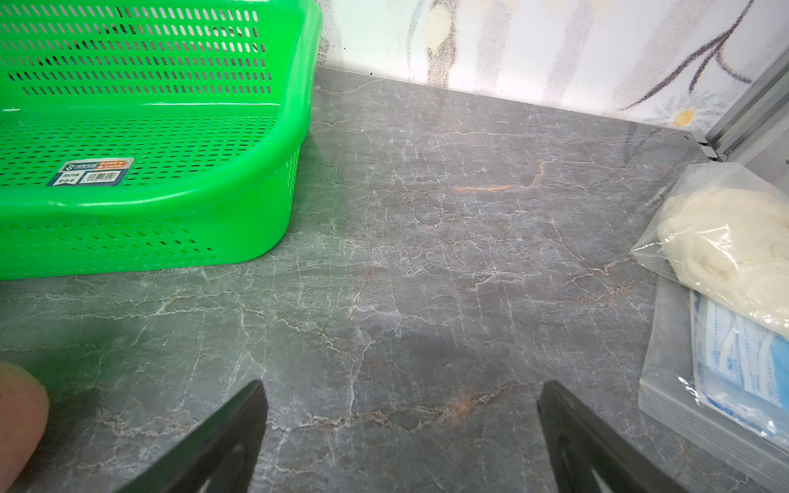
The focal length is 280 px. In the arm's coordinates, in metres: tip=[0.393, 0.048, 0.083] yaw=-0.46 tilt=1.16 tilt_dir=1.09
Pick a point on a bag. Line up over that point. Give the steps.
Bag: at (726, 239)
Spot straight below the gripper: (396, 431)
Error right in the picture ≈ 0.215 m
Error up in the picture ≈ 0.095 m
Picture right, in the arm's axes = (cos(yaw), sin(yaw)) = (cos(-0.46), sin(-0.46)) = (0.896, -0.444)
Picture up, in the arm's axes = (-sin(yaw), cos(yaw)) = (0.444, 0.896)
Move = error right × picture right + error up × picture up = 0.215 × (0.896, -0.444) + 0.095 × (0.444, 0.896) = (0.235, -0.010) m
Target = tip + move = (0.393, 0.048) + (0.235, -0.010) = (0.628, 0.038) m
Length of the move = √(0.235² + (-0.010)²) = 0.235 m
Lined up already (within 0.02 m)? 0.235 ≥ 0.02, so no
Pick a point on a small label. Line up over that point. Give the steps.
Small label: at (91, 172)
Spot straight below the gripper: (396, 431)
Error right in the picture ≈ -0.276 m
Error up in the picture ≈ 0.179 m
Picture right, in the arm's axes = (cos(yaw), sin(yaw)) = (cos(-0.46), sin(-0.46)) = (0.896, -0.444)
Picture up, in the arm's axes = (-sin(yaw), cos(yaw)) = (0.444, 0.896)
Move = error right × picture right + error up × picture up = -0.276 × (0.896, -0.444) + 0.179 × (0.444, 0.896) = (-0.168, 0.283) m
Target = tip + move = (0.393, 0.048) + (-0.168, 0.283) = (0.225, 0.331) m
Length of the move = √((-0.168)² + 0.283²) = 0.329 m
Lined up already (within 0.02 m)? 0.329 ≥ 0.02, so no
